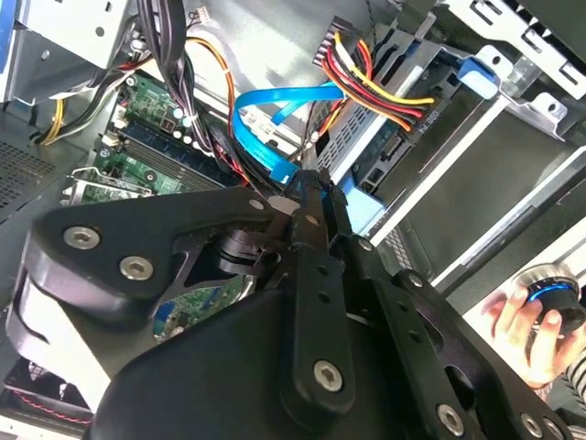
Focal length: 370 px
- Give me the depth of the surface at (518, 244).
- It's roughly 17.9 cm from the lens.
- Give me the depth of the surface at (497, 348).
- It's roughly 41.6 cm from the lens.
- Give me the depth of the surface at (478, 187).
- It's roughly 23.8 cm from the lens.
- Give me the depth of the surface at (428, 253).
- It's roughly 25.6 cm from the lens.
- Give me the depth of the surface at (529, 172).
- It's roughly 20.0 cm from the lens.
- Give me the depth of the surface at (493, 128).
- It's roughly 24.6 cm from the lens.
